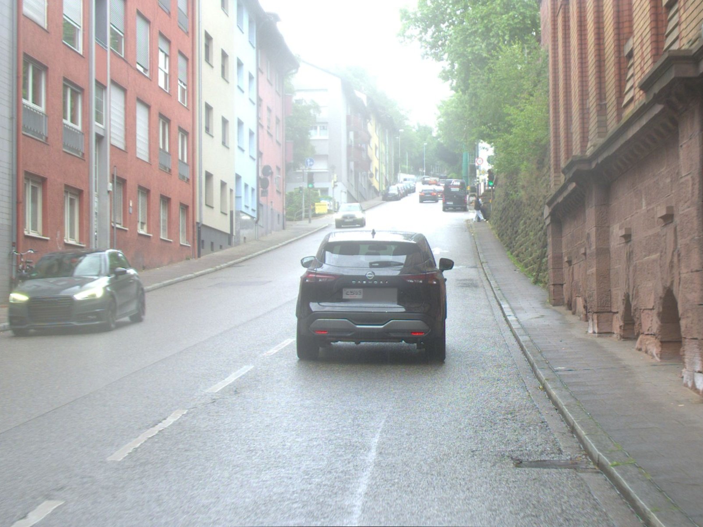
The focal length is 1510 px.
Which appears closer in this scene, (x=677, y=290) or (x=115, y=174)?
(x=677, y=290)

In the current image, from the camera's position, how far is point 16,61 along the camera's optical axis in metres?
33.1

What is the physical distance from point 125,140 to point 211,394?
29808mm

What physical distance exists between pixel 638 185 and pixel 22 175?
58.7 ft

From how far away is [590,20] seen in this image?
82.2 feet

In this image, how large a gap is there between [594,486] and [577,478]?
1.03 ft

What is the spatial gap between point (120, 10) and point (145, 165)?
211 inches

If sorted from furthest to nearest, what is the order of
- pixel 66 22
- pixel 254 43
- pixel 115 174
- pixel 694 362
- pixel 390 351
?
pixel 254 43, pixel 115 174, pixel 66 22, pixel 390 351, pixel 694 362

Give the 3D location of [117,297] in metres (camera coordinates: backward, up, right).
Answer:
(-24.95, -0.56, -3.89)

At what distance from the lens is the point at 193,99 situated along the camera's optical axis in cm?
5415

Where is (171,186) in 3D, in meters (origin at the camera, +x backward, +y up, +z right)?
(-50.21, 2.55, -6.01)

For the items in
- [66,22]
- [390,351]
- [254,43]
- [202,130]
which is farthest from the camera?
[254,43]

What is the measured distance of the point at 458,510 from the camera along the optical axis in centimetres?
873

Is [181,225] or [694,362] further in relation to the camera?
[181,225]

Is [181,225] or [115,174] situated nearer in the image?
[115,174]

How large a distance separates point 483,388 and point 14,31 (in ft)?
67.8

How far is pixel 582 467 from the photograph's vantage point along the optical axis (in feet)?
35.1

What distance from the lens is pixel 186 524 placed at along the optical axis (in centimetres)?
805

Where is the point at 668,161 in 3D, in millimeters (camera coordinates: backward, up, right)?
(-16741, 1123, 3526)

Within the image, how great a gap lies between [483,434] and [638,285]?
7.71m

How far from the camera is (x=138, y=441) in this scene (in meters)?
11.3

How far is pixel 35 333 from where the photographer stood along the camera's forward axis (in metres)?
25.1

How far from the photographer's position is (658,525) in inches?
316
